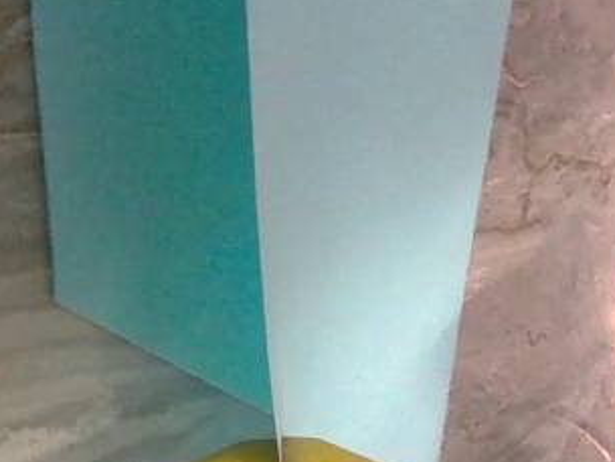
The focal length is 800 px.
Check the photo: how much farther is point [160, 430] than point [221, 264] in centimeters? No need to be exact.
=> approximately 4 centimeters
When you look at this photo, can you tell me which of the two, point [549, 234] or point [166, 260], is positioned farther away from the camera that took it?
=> point [549, 234]
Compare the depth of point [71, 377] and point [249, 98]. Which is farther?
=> point [71, 377]
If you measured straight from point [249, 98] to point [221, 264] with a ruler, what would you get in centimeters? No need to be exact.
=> approximately 2 centimeters
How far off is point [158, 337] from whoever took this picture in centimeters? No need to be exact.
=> approximately 9 centimeters
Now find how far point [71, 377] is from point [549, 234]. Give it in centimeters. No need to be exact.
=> approximately 15 centimeters
